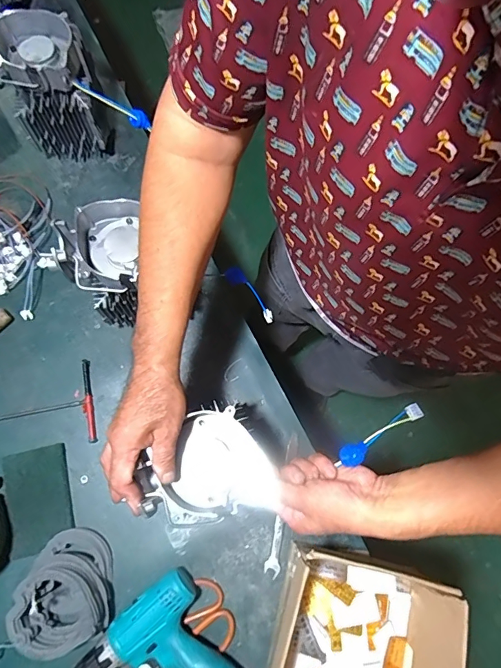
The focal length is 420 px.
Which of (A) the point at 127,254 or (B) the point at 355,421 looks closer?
(A) the point at 127,254

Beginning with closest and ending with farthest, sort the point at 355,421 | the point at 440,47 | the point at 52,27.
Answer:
the point at 440,47, the point at 52,27, the point at 355,421

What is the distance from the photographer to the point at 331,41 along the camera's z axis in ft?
0.690

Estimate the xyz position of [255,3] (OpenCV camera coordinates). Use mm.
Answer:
(3, -185, 233)

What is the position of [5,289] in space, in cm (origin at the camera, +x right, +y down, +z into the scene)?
(-40.6, -7.4, 69.3)

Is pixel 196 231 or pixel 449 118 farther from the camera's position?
pixel 196 231

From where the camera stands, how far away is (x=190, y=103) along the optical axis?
12.61 inches

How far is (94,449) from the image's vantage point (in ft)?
2.142

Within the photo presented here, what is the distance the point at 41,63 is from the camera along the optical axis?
602 millimetres

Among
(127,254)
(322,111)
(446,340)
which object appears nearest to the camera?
(322,111)

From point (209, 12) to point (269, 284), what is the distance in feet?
1.645

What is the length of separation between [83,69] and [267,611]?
2.785ft

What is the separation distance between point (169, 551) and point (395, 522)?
14.45 inches

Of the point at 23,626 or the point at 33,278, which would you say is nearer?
the point at 23,626

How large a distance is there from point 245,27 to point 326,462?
0.408m

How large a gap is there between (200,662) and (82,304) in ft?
1.788

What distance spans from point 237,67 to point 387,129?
0.120m

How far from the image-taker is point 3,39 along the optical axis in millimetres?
606

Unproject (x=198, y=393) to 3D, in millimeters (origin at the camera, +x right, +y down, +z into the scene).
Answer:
(-86, 98, 694)

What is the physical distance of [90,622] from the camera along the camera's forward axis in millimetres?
542

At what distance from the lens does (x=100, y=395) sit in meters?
0.676

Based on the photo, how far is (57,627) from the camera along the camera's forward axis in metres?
0.565

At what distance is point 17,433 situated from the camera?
2.134 ft
